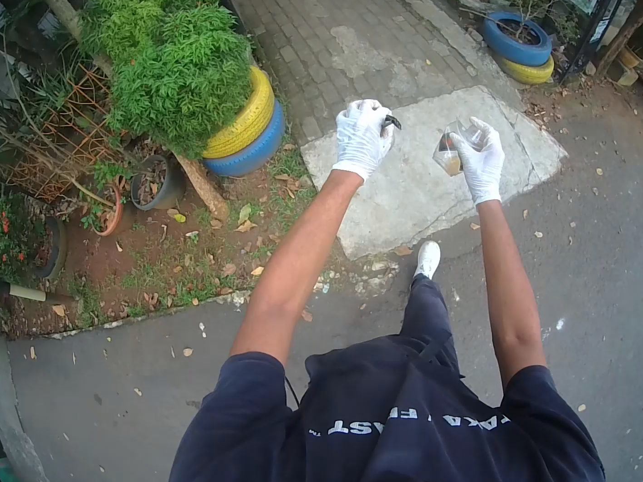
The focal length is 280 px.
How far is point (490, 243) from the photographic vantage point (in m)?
0.403

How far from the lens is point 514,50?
1.382m

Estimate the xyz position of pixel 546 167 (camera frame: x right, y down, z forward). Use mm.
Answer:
(1614, -545, 1490)

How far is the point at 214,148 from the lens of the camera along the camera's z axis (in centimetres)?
140.6

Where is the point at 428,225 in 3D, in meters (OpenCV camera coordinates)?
(0.605, -0.088, 1.512)

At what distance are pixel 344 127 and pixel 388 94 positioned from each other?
1.491 m

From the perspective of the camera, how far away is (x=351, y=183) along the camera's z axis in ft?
1.483

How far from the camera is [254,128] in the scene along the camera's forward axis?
144.3 centimetres

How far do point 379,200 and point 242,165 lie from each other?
2.782ft

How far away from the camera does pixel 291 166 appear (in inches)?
66.61

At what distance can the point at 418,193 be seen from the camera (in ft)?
5.136

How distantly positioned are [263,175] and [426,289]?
124.8 cm

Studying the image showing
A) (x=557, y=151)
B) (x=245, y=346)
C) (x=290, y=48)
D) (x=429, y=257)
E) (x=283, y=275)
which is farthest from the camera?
(x=290, y=48)

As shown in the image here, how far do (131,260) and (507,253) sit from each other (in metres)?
2.223

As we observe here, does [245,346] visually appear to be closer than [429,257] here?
Yes

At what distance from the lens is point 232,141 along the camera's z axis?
1.426m

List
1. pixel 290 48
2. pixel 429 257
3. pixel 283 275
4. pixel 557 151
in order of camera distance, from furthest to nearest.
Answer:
pixel 290 48 > pixel 557 151 > pixel 429 257 > pixel 283 275

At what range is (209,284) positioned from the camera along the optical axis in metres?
1.630

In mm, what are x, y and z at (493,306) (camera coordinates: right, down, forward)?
(278, 108, 385)

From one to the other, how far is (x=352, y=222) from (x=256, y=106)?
84.9cm

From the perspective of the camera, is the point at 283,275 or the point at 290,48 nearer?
the point at 283,275

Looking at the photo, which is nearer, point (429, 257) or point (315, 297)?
point (429, 257)

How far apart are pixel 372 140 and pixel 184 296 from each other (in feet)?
5.323
